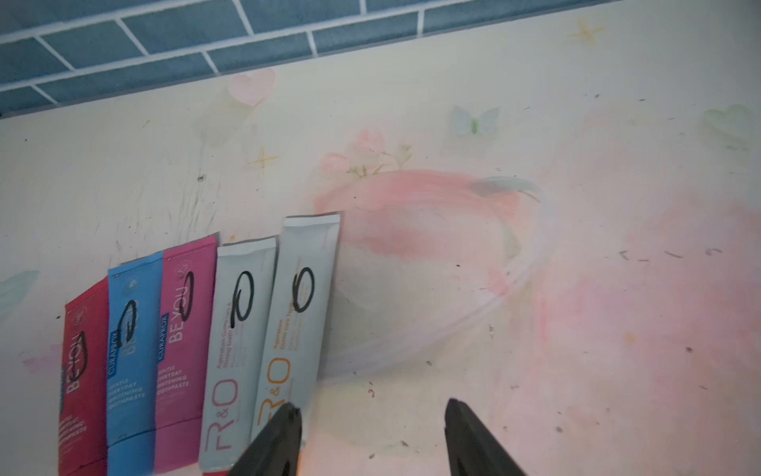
forward gripper travel left to the white toothpaste tube at (310,233)	13.1 cm
fingers-to-white toothpaste tube at (310,233) vertical offset, tool frame	up 0.2 cm
the white toothpaste tube at (310,233) sideways distance from gripper	left 5.1 cm
